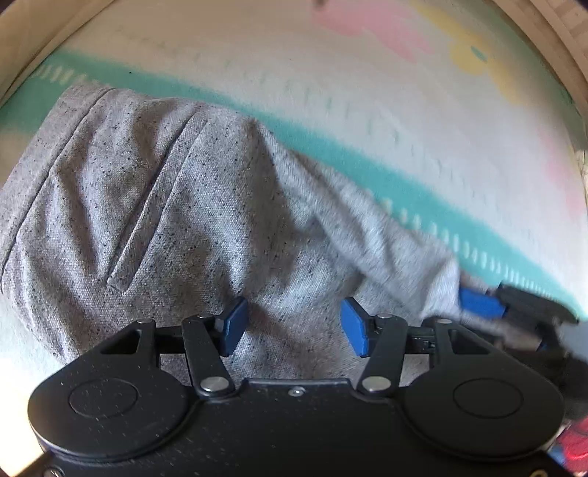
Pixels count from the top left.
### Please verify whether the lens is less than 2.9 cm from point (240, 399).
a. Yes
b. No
b

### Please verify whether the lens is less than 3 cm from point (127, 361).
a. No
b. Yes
a

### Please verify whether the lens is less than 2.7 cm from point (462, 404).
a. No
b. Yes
a

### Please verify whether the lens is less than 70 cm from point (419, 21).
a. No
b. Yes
b

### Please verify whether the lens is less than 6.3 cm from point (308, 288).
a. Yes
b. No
b

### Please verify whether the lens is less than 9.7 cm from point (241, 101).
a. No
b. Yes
a

